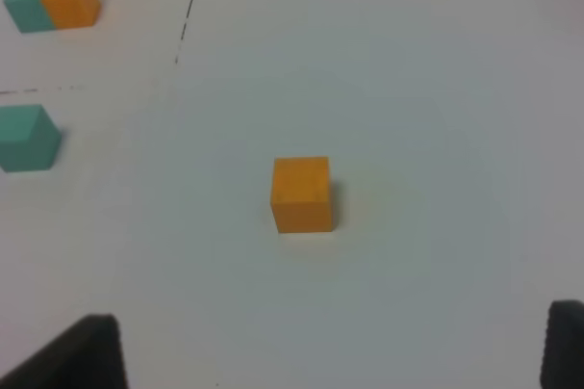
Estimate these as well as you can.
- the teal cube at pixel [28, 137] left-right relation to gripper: Left
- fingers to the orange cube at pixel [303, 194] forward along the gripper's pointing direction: 273 mm
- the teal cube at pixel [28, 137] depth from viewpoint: 464 mm
